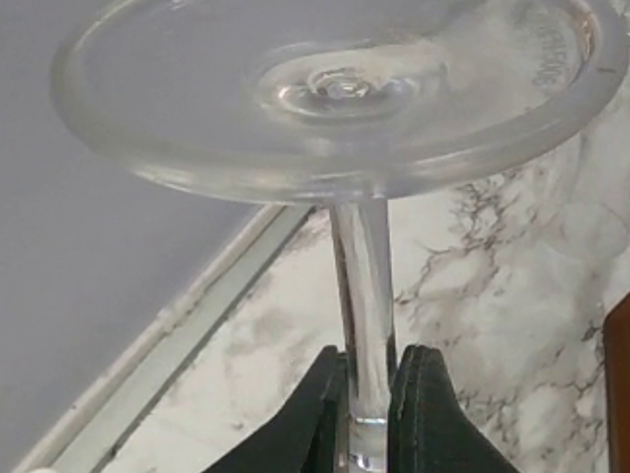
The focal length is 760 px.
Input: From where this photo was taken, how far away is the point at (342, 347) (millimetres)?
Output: 439 mm
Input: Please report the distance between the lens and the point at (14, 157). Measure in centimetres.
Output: 34.5 cm
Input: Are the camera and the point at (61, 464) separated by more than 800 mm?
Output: no
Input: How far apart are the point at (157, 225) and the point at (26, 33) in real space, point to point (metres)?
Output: 0.145 m
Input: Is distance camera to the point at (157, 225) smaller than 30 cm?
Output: no
